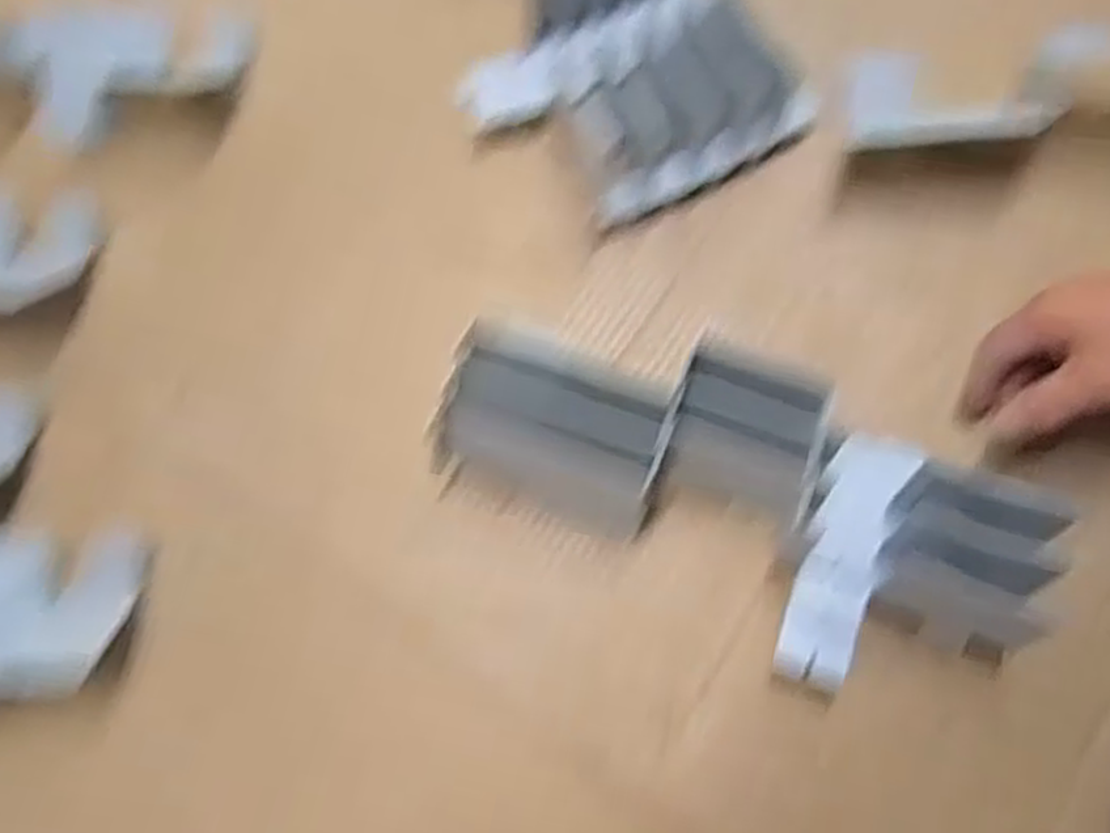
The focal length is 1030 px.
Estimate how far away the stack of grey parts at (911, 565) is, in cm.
53.9
